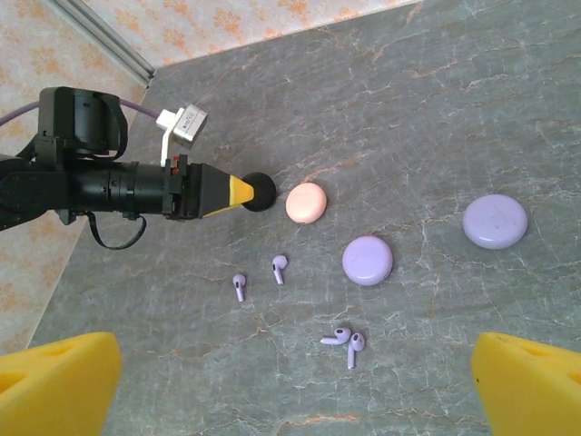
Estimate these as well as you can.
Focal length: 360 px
If the goal is clearance from the lilac earbud @ 341,333, is the correct sideways move for the gripper right or left?
Left
Would translating the gripper in the image's +x direction increase its horizontal distance from the round lilac case @ 368,258?
No
Picture-wise, does getting the round lilac case @ 368,258 to the lilac earbud @ 341,333 require moving it down or up?
Down
